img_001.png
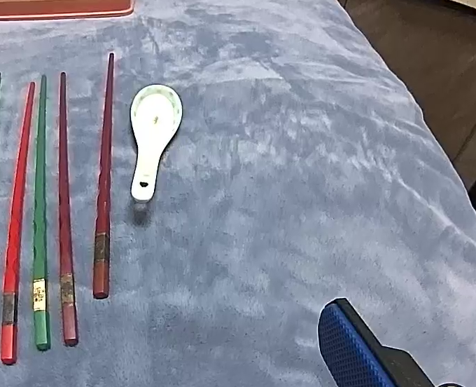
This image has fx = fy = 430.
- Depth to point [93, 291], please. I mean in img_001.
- 22.0cm.
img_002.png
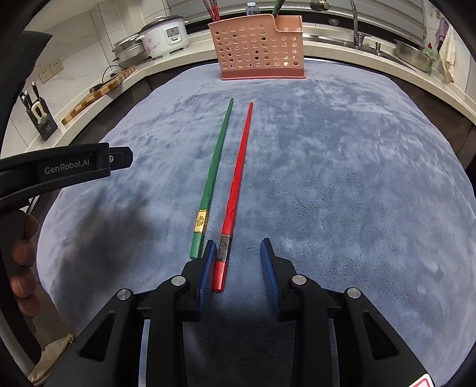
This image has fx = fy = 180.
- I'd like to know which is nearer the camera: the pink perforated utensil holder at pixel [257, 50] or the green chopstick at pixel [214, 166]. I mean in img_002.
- The green chopstick.
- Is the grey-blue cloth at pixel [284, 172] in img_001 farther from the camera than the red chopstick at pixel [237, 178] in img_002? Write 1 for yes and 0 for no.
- 1
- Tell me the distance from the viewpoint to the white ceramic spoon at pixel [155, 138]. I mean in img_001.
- 29.7cm.
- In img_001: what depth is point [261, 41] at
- 42.3cm.
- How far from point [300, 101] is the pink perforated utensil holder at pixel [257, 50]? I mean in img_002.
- 16.2cm.
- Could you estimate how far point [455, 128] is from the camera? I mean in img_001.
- 103.5cm.
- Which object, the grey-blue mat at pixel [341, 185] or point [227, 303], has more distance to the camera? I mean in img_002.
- The grey-blue mat at pixel [341, 185].
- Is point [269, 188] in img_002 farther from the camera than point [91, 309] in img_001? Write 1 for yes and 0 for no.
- 0
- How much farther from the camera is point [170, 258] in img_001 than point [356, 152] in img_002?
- 8.9cm.
